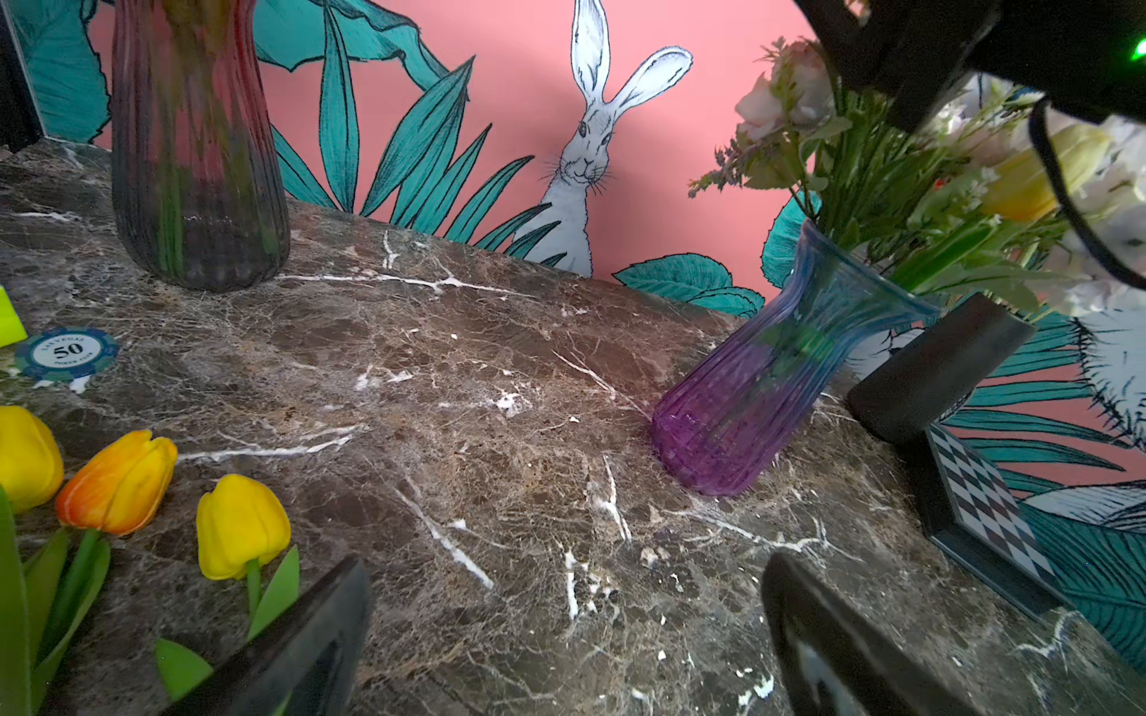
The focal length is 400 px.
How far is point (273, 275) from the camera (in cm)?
34.6
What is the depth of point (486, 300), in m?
0.447
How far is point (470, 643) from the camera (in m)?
0.220
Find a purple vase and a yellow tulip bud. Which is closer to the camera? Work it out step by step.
Purple vase: pixel (730, 416), depth ≈ 32.6 cm
Yellow tulip bud: pixel (240, 520), depth ≈ 19.0 cm
Compare the depths: 19.0 < 32.6
Closer to the camera: yellow tulip bud
